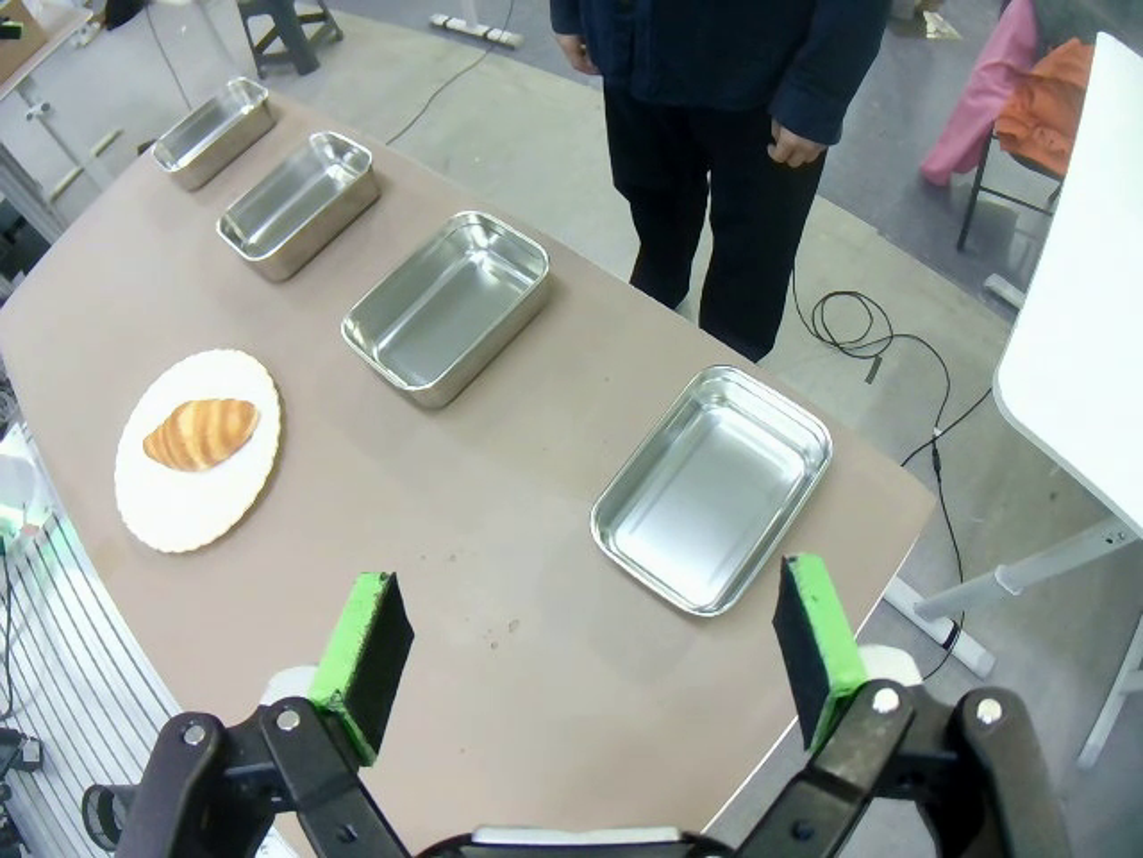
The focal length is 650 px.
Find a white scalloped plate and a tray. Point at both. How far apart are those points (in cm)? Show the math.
White scalloped plate: pixel (175, 510), depth ≈ 56.1 cm
Tray: pixel (697, 510), depth ≈ 52.4 cm
Offset across the image ≈ 50.1 cm
Depth offset = 56.1 − 52.4 = 3.7 cm
Distance = √(offset across the image² + depth offset²) = √(50.1² + 3.7²) = 50.2 cm
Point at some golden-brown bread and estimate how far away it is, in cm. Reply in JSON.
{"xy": [204, 433], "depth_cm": 56.3}
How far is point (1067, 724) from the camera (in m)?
1.124
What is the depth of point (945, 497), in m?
1.391
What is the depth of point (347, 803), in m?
0.076
